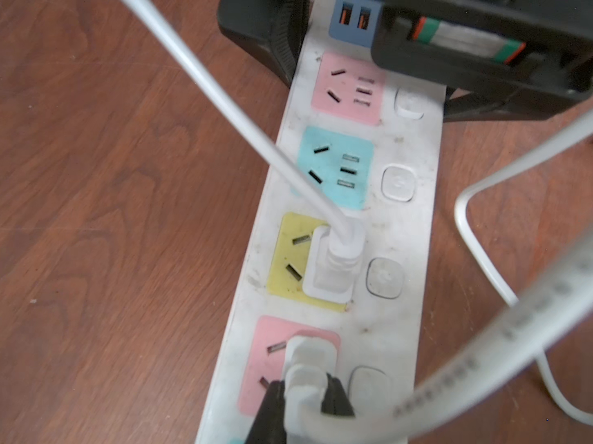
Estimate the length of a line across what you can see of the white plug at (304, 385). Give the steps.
Physical size ≈ 1.2 cm
Endpoints: (285, 383), (325, 389)
Apparent size = sqrt((325 - 285)^2 + (389 - 383)^2) = 40 px
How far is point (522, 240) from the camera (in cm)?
15.7
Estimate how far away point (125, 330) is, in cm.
13.0
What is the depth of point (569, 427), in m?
0.14
